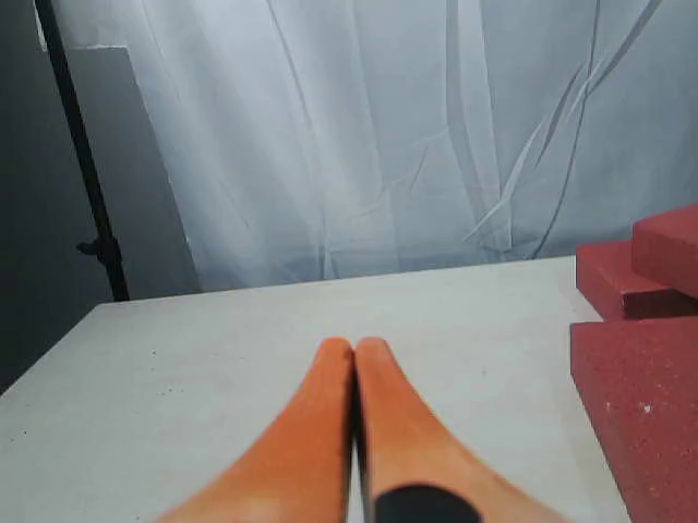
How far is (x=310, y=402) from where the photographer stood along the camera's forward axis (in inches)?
3.44

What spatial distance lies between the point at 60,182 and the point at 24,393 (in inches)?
13.46

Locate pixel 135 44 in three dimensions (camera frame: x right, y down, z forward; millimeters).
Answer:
(-271, -248, 694)

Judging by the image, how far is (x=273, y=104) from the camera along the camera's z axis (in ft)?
2.317

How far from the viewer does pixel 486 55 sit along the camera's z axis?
66.5 centimetres

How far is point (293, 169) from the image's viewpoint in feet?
2.420

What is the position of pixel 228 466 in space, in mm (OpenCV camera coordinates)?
(-94, 181, 427)

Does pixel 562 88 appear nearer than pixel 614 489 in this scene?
No

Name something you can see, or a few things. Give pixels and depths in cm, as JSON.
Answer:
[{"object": "dark stand pole", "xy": [84, 163], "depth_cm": 75.6}]

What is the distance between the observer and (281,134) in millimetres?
720

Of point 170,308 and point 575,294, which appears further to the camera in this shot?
point 170,308

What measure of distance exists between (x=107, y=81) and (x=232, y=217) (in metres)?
0.243

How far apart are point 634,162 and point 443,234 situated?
259 millimetres

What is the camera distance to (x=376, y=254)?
775 mm

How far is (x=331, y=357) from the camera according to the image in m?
0.104

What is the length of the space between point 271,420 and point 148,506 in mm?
114

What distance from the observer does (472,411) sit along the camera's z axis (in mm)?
444

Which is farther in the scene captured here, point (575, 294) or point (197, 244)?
point (197, 244)
